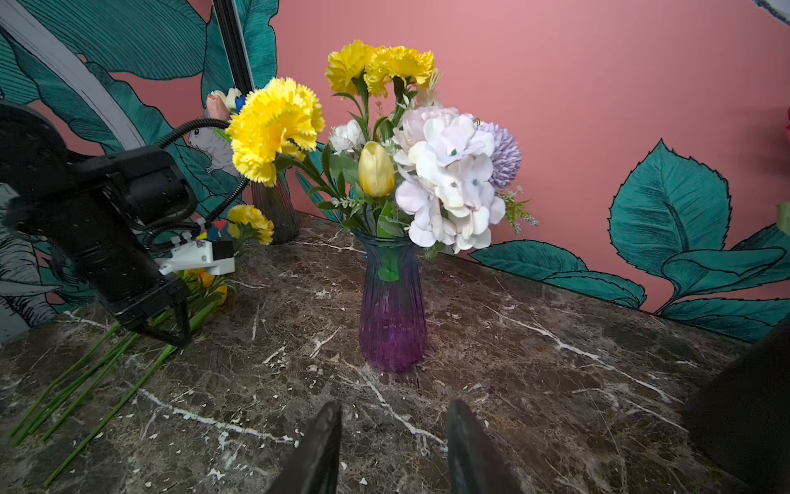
[request] I'm wondering how far the purple vase at (393, 325) is from the desk at (534, 384).
[reply] 22.4 cm
[request] Can you tell whether the yellow tulip at (377, 168) is broader than 6.5 cm? (yes/no)
[reply] no
[request] Compute the depth of the purple vase at (393, 325) in camera coordinates.
[reply] 36.9 cm
